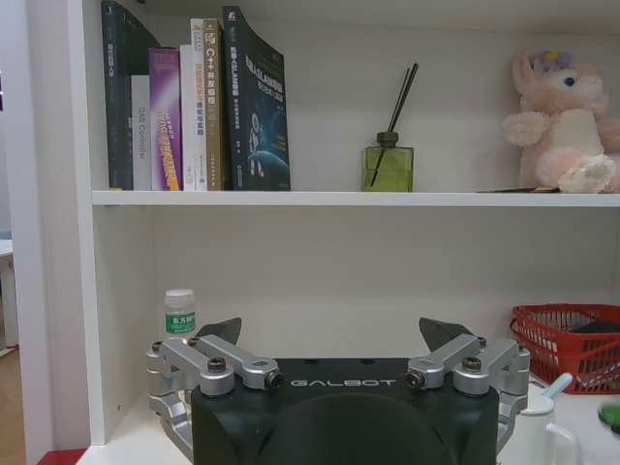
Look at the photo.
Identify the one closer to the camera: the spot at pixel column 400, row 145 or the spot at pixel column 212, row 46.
the spot at pixel column 212, row 46

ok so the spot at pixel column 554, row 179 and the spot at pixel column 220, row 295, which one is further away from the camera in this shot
the spot at pixel column 220, row 295

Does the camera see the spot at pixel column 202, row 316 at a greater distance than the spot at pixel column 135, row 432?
yep

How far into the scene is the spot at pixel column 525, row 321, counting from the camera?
around 72.7 centimeters

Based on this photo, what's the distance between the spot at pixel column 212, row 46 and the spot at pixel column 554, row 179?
around 56.0 centimeters

